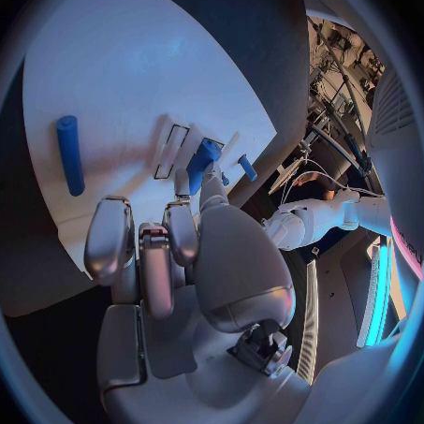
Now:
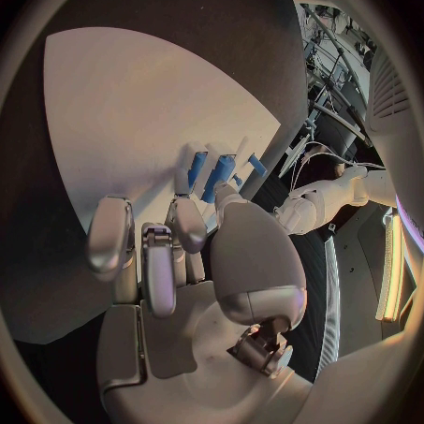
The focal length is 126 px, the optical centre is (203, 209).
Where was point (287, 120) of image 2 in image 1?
[284, 132]
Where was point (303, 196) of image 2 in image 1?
[293, 211]
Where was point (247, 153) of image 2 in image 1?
[238, 151]
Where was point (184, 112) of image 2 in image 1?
[167, 75]
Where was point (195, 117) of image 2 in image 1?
[179, 85]
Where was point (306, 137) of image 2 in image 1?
[299, 159]
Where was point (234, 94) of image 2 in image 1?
[229, 75]
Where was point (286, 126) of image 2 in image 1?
[282, 139]
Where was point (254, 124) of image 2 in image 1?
[248, 120]
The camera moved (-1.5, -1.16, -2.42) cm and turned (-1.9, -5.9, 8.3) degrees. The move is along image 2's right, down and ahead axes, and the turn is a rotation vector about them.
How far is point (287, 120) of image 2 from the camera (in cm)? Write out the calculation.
In image 1: (284, 132)
Lens distortion: too large to triangulate
Estimated depth: about 29.0 cm
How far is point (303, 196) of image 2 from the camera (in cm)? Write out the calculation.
In image 1: (293, 211)
Lens distortion: too large to triangulate
Estimated depth: about 30.5 cm
